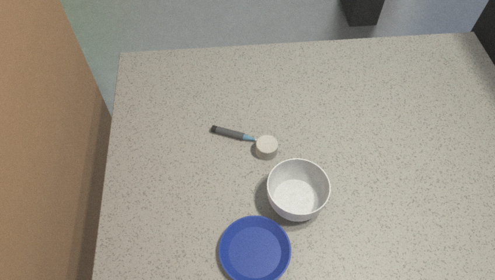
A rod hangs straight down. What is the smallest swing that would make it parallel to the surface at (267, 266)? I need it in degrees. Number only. 90
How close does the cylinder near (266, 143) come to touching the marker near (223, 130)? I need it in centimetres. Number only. 0.4
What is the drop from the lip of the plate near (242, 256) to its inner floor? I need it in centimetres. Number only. 1.3
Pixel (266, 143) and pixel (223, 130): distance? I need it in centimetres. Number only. 10.9
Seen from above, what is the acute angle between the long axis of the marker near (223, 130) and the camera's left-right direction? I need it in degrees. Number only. 17
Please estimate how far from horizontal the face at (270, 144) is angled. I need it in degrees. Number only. 0
